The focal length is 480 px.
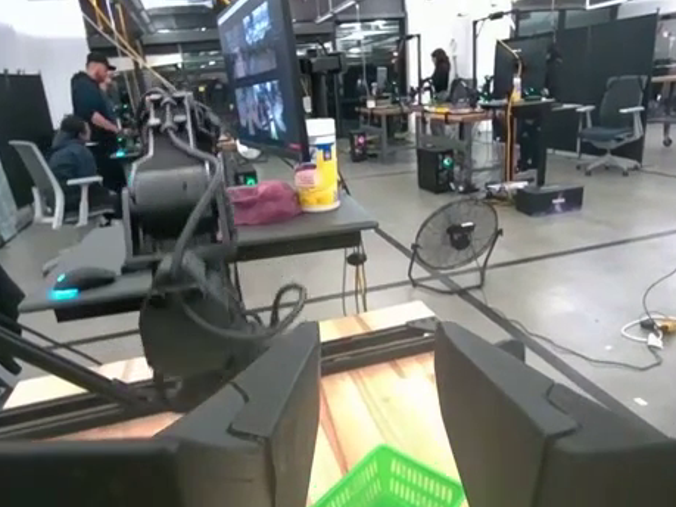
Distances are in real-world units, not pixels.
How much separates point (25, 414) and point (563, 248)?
354.9 cm

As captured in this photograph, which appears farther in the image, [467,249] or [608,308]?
[467,249]

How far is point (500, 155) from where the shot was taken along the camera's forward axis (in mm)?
5212

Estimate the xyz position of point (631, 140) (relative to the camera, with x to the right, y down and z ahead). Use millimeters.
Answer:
(3336, -1282, 5403)

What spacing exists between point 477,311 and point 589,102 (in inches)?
156.17

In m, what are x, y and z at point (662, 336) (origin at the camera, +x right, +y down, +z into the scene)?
(1.593, 0.409, 2.317)

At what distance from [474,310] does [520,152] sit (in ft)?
9.05

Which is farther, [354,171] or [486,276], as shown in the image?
[354,171]

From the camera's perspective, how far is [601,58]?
17.199 ft

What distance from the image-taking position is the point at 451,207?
10.024 feet

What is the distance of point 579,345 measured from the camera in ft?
7.62

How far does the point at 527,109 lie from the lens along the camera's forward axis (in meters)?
4.54

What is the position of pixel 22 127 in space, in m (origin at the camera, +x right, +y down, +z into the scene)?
(-3.306, -1.321, 4.956)

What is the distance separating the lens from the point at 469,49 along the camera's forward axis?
554.8cm

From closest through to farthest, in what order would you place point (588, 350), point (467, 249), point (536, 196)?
point (588, 350) → point (467, 249) → point (536, 196)

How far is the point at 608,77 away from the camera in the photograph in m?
5.30

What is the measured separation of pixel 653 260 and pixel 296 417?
379.8 cm

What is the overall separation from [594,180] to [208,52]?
454.1cm

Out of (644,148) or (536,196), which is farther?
(644,148)

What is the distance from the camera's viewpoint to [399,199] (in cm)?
513.8

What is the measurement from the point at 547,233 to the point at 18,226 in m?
5.08

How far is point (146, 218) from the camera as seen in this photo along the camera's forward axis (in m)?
0.37

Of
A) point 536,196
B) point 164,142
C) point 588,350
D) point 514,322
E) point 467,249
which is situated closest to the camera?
point 164,142
